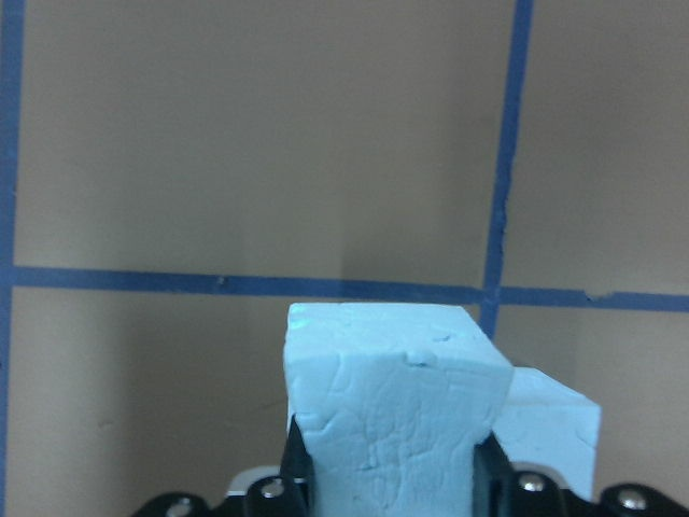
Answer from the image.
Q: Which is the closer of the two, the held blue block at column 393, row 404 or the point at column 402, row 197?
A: The held blue block at column 393, row 404 is the nearer one.
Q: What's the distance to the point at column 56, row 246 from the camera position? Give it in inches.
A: Its depth is about 9.2 in.
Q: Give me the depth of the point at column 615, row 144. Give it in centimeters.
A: Roughly 26.5 cm from the viewpoint.
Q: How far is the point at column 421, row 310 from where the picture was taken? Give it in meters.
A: I'd estimate 0.171 m.
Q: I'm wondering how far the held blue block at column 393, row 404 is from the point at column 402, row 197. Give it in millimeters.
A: Looks like 138 mm.
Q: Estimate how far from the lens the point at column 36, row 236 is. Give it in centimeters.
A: Its depth is about 23.1 cm.
